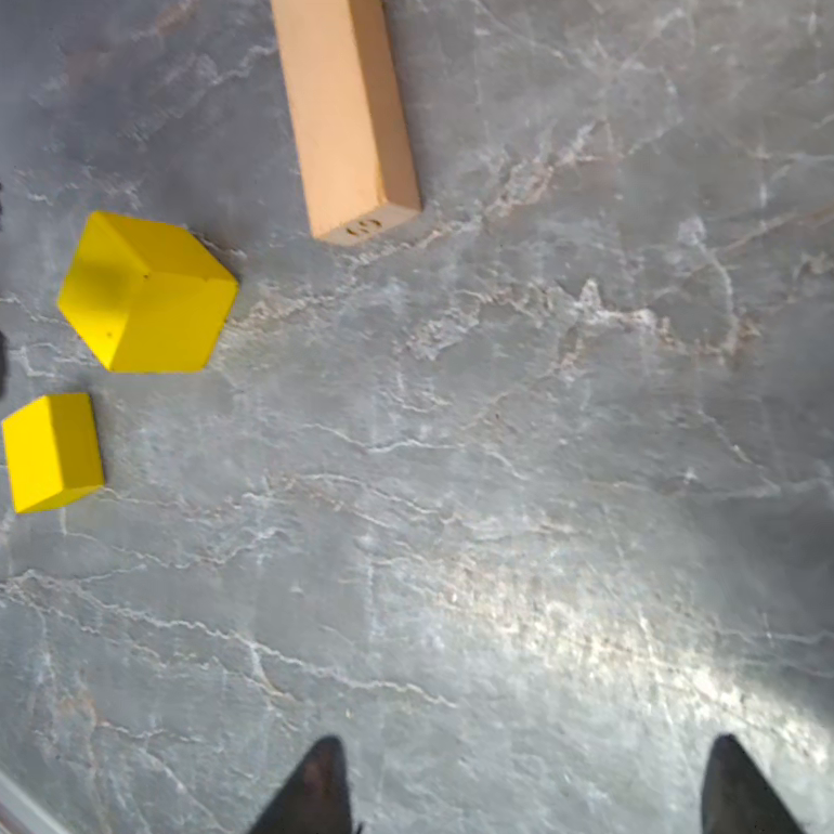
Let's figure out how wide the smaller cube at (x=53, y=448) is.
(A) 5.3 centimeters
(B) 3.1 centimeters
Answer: B
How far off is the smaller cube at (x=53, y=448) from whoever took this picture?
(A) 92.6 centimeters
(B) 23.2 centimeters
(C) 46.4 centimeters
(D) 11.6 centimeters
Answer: B
